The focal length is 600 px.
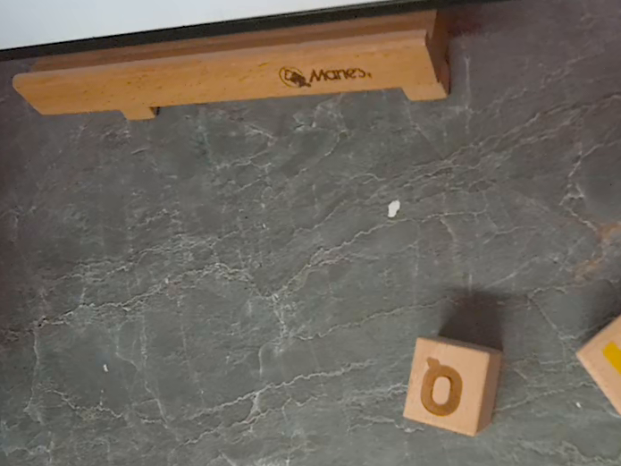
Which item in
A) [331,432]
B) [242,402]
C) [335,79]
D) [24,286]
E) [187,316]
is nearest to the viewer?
[335,79]

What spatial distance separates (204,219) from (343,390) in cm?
10.9

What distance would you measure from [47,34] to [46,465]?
20.1 cm

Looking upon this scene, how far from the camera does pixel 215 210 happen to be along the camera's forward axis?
1.038 ft

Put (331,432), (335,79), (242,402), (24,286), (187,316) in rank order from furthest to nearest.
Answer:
(24,286) > (187,316) > (242,402) > (331,432) > (335,79)

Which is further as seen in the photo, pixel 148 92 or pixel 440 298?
pixel 148 92

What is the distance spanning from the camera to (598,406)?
218 millimetres

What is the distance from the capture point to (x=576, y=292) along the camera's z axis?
0.751ft

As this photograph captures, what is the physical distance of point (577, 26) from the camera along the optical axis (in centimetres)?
24.4

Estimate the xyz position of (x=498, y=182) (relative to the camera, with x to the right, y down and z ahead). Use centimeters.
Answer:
(8.2, -2.0, 25.1)

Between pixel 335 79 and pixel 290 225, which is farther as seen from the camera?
pixel 290 225

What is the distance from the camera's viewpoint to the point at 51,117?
0.377 m

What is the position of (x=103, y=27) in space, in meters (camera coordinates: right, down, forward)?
(-0.083, -0.079, 0.283)

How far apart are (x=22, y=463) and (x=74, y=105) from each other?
18.2cm

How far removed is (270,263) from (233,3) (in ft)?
0.354

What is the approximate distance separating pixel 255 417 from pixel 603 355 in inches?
6.45

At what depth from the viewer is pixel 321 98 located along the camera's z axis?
0.298 meters

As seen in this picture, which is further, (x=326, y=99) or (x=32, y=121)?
(x=32, y=121)

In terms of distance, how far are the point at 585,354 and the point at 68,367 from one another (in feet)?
0.876

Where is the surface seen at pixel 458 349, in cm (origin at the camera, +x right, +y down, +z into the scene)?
(5.7, 4.1, 21.9)

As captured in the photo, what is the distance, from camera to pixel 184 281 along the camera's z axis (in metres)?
0.319

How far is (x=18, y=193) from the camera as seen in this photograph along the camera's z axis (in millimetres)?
380

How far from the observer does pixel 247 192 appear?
30.9 centimetres
